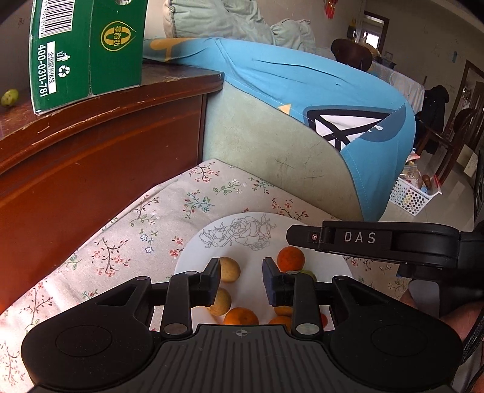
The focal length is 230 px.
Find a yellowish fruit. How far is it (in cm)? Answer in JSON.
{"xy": [230, 268], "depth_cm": 22.2}
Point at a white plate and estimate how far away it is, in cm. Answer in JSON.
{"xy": [197, 251], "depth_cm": 24.9}
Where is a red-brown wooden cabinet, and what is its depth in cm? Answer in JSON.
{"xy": [90, 151], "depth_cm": 20.0}
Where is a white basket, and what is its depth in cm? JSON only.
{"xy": [411, 196], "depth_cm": 94.5}
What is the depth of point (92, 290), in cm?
19.6
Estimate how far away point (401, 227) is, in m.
0.090
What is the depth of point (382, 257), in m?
0.097
